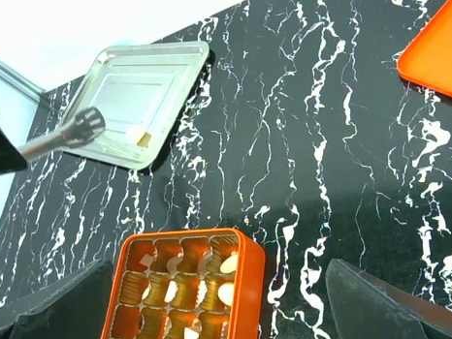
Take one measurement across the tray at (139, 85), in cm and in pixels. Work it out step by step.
Actual size ≈ 25.6 cm
Edges: (98, 159), (157, 44)
Size in pixels = √((157 − 98)² + (159 − 44)²) = 129 px
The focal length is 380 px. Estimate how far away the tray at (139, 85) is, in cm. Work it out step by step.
Depth = focal length × actual size ÷ size in pixels = 380 × 25.6 ÷ 129 = 75.4 cm
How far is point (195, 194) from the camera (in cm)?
55.1
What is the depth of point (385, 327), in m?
0.10
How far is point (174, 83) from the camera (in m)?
0.68
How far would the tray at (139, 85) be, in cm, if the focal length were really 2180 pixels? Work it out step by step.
Depth = focal length × actual size ÷ size in pixels = 2180 × 25.6 ÷ 129 = 432.6 cm
